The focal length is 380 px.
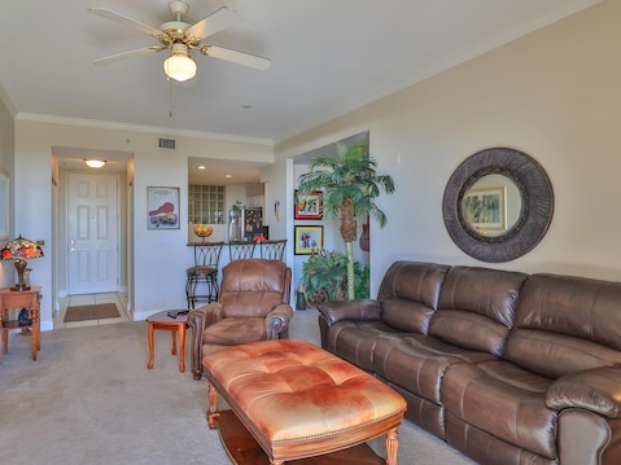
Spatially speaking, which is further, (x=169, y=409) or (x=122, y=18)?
(x=169, y=409)

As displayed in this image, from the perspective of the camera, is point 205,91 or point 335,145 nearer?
point 205,91

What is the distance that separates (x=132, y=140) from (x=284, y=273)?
3.18m

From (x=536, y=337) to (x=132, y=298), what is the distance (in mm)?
4999

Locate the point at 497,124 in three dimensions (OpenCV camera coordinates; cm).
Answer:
(144, -84, 313)

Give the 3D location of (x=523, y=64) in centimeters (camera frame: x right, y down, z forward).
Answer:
(154, -124, 297)

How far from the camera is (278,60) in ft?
10.9

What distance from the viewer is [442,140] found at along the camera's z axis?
3.55m

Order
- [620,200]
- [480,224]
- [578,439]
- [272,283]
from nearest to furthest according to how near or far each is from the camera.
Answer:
[578,439] → [620,200] → [480,224] → [272,283]

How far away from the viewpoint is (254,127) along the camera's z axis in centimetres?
556

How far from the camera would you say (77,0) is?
2283 millimetres

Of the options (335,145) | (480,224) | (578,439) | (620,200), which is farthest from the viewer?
(335,145)

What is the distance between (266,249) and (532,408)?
4657 mm

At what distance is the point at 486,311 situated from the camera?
9.05ft

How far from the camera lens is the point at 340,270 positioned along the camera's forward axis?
16.5ft

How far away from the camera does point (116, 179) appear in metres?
7.46

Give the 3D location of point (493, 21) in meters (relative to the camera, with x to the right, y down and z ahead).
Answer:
(1.29, -1.50, 2.86)

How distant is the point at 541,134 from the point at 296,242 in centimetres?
397

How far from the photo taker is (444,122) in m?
3.54

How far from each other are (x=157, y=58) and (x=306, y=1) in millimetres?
1455

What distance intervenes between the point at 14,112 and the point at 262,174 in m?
3.77

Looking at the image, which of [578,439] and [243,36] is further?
[243,36]

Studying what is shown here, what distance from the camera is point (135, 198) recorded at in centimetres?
528
